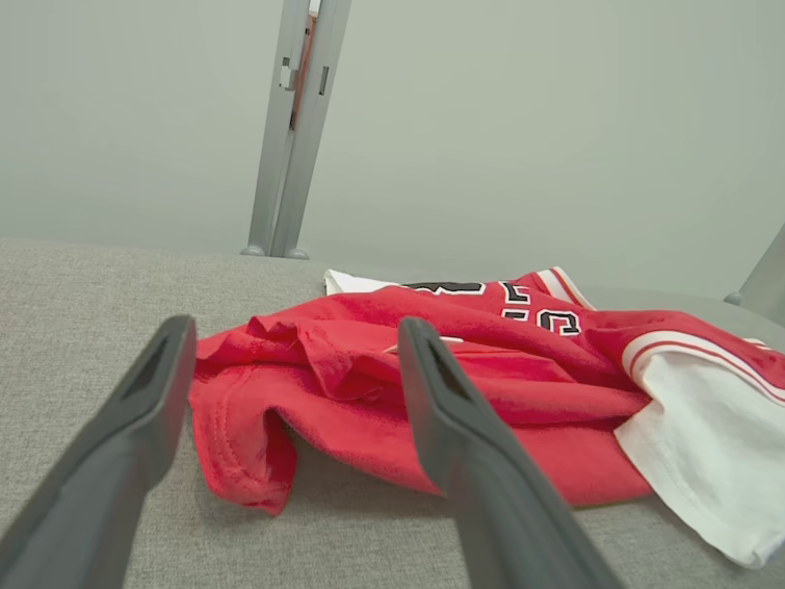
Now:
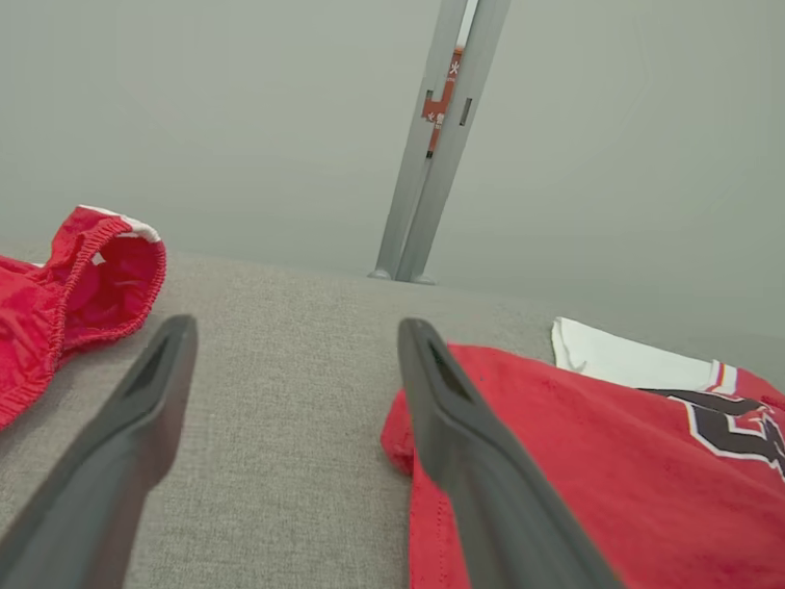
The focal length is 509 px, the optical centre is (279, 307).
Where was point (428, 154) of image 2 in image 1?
[291, 125]
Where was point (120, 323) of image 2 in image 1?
out of view
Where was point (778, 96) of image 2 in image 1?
[609, 64]
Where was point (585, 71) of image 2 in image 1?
[435, 39]
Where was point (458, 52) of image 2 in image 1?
[312, 19]
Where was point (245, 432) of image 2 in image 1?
[44, 434]
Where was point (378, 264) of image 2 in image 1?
[251, 240]
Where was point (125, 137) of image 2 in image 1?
out of view
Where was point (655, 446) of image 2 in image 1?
hidden
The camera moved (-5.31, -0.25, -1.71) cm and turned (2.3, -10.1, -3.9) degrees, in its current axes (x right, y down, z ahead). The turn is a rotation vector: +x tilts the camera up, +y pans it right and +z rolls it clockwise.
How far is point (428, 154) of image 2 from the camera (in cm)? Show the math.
Same point in image 1: (291, 125)
Lens distortion: small
Without the rotation = (291, 125) rotated by (-2.3, 10.1, 3.9) degrees = (393, 148)
Parallax in x = 393 - 428 = -35 px
Pixels from centre = 393 - 279 = 114 px
Depth = (focal length · move right - pixels from centre · move ahead) / parallax = (509 · (-5.31) - 114 · (-1.71)) / (-35) = (-2702.79 - (-194.94)) / (-35) = -2507.85 / (-35) = 71.7 cm
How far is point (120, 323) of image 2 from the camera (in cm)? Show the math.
Same point in image 1: out of view, so can't triangulate
Depth by eye ≈ 30.9 cm
